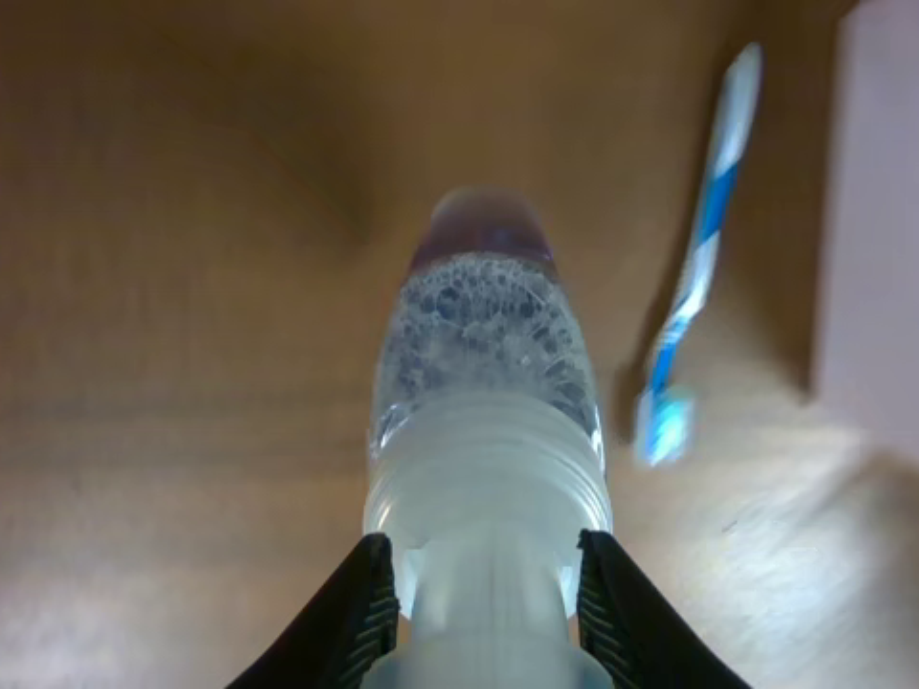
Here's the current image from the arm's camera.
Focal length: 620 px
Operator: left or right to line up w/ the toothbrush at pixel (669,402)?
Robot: right
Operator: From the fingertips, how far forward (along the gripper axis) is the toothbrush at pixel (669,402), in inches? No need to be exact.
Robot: approx. 7 inches
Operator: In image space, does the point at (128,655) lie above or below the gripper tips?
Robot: below
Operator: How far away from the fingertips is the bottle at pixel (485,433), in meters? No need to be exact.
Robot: approx. 0.02 meters
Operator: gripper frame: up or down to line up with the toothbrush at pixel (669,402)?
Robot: down
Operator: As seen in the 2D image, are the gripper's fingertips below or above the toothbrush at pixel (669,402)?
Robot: below
